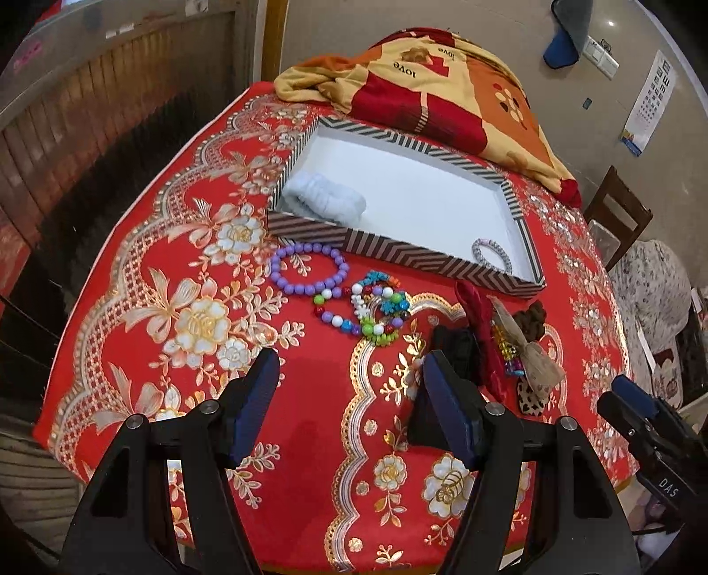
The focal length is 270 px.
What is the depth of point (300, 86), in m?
0.426
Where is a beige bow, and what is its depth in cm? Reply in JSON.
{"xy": [527, 350], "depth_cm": 22.7}
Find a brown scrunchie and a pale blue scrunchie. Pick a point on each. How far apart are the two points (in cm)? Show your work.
Brown scrunchie: at (529, 316), depth ≈ 26.1 cm
Pale blue scrunchie: at (325, 199), depth ≈ 25.6 cm
Offset across the image ≈ 25.6 cm
Depth offset = 26.1 − 25.6 = 0.5 cm
Distance = √(offset across the image² + depth offset²) = √(25.6² + 0.5²) = 25.6 cm
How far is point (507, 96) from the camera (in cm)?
49.8
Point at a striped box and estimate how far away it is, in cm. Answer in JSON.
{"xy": [390, 254], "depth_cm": 26.5}
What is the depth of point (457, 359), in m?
0.191
